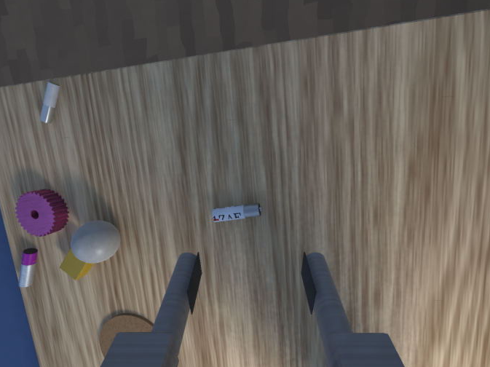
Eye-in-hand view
For the TCP to reach the block, what translation is needed in the TCP frame, in centimetres? Reply in plain English.
Answer:
Roughly 20.8 centimetres to the left, 10.6 centimetres down and 9.6 centimetres forward.
In this image, is the battery located at (236, 212) less than 19 centimetres from the tips of the fingers? Return a boolean.
Answer:
True
Lateral offset, tool tip to the ball, in centimetres? Tell me briefly.
Answer:
Maybe 16.0 centimetres to the left.
What's the depth of point (319, 159) in this frame, in centimetres? Tell me briefly.
Answer:
Approximately 23.1 centimetres.
Euclidean distance, fingertips → the gear, in centimetres? Tell me briefly.
Answer:
approx 27.6 centimetres
how far is the battery located at (49, 102) in front of gripper along the direction its pointing
[centimetres] Answer in a sentence.
Answer:
The battery located at (49, 102) is 16.7 centimetres ahead.
Compared with the jaws, is the battery located at (49, 102) on the left or the right? Answer in a sentence.
Answer:
I'm going with left.
